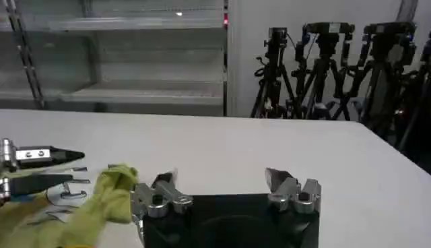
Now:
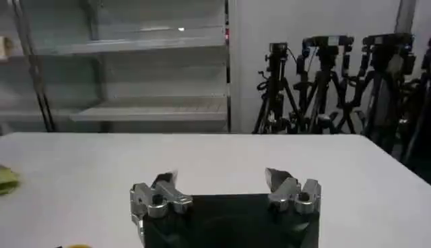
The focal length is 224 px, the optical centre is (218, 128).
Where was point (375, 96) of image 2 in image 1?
[373, 86]
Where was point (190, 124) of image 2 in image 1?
[185, 109]
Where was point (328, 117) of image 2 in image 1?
[325, 107]
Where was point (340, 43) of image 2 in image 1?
[341, 31]
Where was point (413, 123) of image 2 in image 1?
[408, 115]
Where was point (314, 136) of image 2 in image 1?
[312, 122]
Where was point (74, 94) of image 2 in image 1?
[66, 73]
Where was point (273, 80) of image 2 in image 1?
[271, 66]
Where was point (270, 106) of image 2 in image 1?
[267, 93]
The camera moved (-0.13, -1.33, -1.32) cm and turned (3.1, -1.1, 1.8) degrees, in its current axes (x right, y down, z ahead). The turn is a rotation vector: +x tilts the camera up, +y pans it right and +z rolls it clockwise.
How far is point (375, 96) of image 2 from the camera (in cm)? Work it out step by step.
Same point in image 1: (373, 86)
Lens distortion: small
Corrected for the turn = (373, 86) rotated by (-3.1, 1.1, -1.8) degrees = (377, 93)
Disparity in y = 93 − 96 = -3 px, too small to triangulate
Depth by eye ≈ 112.4 cm
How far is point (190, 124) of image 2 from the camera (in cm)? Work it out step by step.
Same point in image 1: (185, 109)
Lens distortion: small
Corrected for the turn = (185, 109) rotated by (-3.1, 1.1, -1.8) degrees = (189, 122)
Disparity in y = 122 − 124 = -2 px, too small to triangulate
Depth by eye ≈ 153.3 cm
